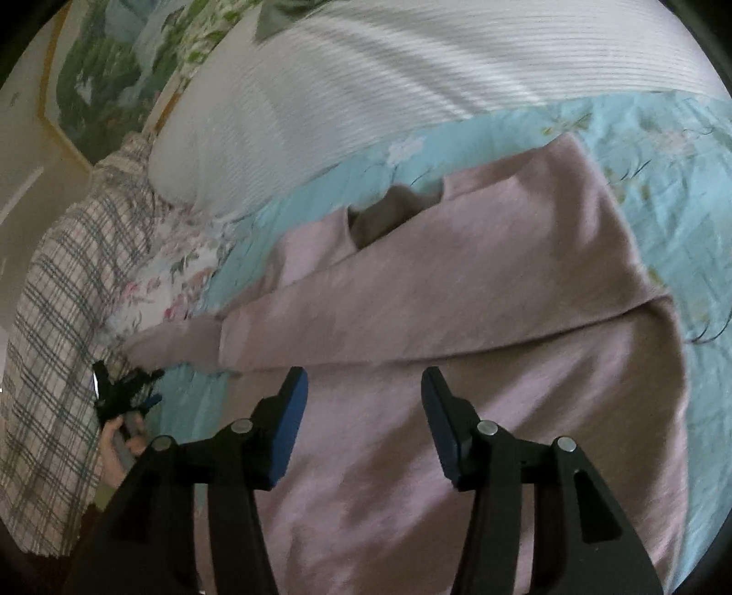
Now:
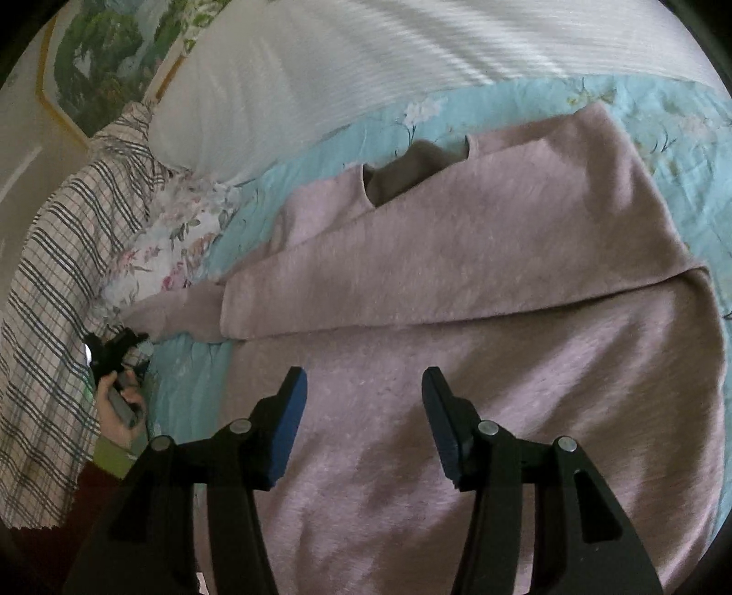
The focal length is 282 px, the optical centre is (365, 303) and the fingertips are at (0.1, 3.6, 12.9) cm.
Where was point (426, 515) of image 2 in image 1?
[395, 529]
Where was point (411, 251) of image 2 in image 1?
[387, 293]
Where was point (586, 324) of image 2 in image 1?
[541, 361]
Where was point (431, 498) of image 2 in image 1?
[399, 514]
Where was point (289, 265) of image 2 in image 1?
[281, 303]
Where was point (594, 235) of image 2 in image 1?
[556, 273]
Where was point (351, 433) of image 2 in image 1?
[333, 457]
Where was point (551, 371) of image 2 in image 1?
[505, 405]
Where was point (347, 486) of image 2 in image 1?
[331, 502]
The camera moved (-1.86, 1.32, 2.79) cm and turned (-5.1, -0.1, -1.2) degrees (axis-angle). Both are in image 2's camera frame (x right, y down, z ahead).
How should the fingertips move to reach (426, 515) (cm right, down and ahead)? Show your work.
Same point in image 1: (395, 529)
Lens distortion: too large to triangulate
Estimated depth ≈ 13.5 cm
Right of the camera ≈ 3.8 cm
Down from the camera ≈ 13.1 cm
From the fingertips = (right, down, depth) − fingertips = (3.8, 13.1, 13.5) − (0.1, 3.6, 12.9) = (3.7, 9.5, 0.6) cm
Would the fingertips close on that exact spot? no
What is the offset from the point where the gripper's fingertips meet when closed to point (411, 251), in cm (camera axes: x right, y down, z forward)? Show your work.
Same point in image 1: (387, 293)
Lens distortion: too large to triangulate
Estimated depth ≈ 24.8 cm
Right of the camera ≈ 4.2 cm
Down from the camera ≈ -4.7 cm
From the fingertips = (right, down, depth) − fingertips = (4.2, -4.7, 24.8) − (0.1, 3.6, 12.9) = (4.1, -8.3, 11.9) cm
Would the fingertips close on that exact spot? no
